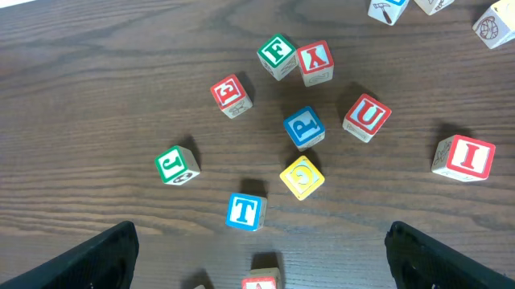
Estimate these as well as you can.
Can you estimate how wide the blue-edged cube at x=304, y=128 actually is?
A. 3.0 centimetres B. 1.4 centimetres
A. 3.0 centimetres

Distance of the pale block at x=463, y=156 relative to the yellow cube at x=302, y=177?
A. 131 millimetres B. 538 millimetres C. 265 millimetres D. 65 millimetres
A. 131 millimetres

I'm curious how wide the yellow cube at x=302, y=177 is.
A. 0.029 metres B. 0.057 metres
A. 0.029 metres

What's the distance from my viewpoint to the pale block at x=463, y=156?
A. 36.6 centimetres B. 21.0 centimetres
B. 21.0 centimetres

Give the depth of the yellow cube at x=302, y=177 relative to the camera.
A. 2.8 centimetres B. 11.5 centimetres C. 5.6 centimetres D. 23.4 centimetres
D. 23.4 centimetres

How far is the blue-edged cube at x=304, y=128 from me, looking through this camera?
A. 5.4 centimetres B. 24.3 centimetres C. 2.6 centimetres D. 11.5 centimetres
B. 24.3 centimetres

